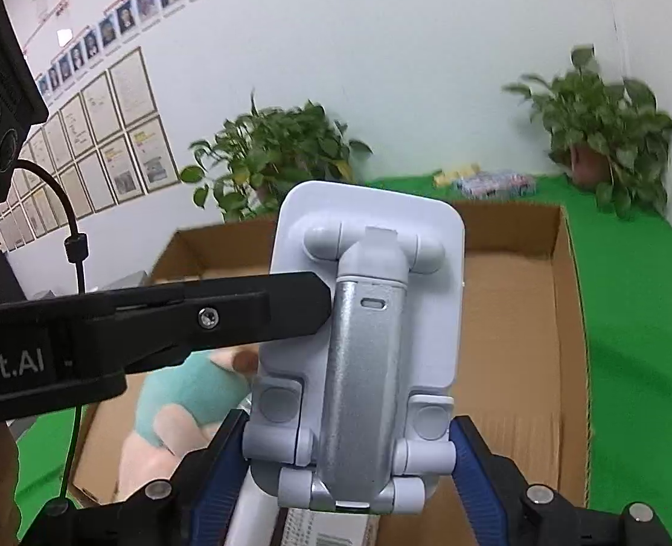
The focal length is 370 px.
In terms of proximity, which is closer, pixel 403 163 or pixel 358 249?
pixel 358 249

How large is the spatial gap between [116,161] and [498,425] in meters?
2.16

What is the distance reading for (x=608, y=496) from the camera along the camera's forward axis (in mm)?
213

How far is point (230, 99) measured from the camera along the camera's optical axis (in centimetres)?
140.6

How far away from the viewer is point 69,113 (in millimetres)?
1683

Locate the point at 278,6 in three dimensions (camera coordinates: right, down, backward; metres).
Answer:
(-0.224, -1.016, -1.136)

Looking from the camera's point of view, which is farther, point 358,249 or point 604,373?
point 604,373

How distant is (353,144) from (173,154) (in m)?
0.91

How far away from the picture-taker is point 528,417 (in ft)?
0.87

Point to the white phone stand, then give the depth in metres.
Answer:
[364, 348], 0.108 metres

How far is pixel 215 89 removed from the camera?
139.9 centimetres

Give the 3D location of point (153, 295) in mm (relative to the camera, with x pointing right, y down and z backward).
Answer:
(-48, 5, -89)

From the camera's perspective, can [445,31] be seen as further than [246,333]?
Yes

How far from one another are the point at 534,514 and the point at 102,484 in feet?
1.29

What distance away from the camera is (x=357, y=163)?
138.8 centimetres

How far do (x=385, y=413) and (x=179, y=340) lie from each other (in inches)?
2.47

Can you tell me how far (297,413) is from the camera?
0.11 m

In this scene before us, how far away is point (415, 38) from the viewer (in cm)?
107.7
